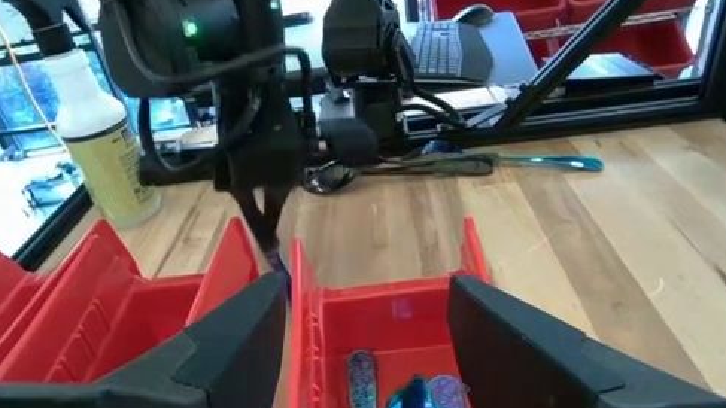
[INFO] the point at column 397, row 191 to the point at column 224, row 314 depth separation: 43.0 cm
[INFO] distance from camera to the point at column 257, row 335: 7.7 cm
[INFO] distance from camera to the point at column 17, row 171: 334.3 cm
[INFO] depth gap the point at column 521, row 145 vs the point at column 662, row 200: 11.6 cm
